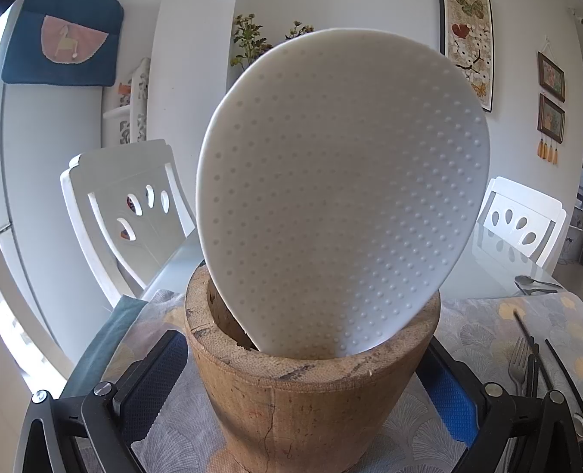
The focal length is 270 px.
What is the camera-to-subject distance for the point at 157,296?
0.252 metres

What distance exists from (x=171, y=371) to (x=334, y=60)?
0.112m

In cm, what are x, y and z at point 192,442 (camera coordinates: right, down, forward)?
(-6.3, 12.6, 11.9)

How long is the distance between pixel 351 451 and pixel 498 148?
1225 millimetres

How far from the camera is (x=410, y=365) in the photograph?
6.3cm

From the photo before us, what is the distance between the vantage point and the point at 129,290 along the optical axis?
1.130 feet

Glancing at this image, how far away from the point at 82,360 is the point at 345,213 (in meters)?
0.235

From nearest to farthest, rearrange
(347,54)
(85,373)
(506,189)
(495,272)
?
(347,54) → (85,373) → (495,272) → (506,189)

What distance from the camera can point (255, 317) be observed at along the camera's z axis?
0.229 ft

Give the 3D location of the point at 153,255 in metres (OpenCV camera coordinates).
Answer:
(-0.260, 0.032, 0.452)

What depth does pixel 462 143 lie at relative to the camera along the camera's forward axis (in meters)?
0.055

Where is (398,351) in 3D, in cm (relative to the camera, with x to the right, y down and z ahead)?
(2.7, 2.9, 5.8)

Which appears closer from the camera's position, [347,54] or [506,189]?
[347,54]

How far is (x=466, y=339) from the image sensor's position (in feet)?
0.701

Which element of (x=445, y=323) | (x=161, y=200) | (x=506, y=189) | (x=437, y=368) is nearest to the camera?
(x=437, y=368)

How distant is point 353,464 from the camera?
0.101m

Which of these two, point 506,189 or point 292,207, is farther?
point 506,189

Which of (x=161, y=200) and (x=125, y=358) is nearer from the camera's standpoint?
(x=125, y=358)

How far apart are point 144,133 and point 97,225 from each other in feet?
1.483

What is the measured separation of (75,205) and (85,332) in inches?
29.73

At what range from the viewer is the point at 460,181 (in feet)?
0.190

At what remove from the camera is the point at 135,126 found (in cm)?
59.9

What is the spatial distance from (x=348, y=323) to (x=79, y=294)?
40.24 inches
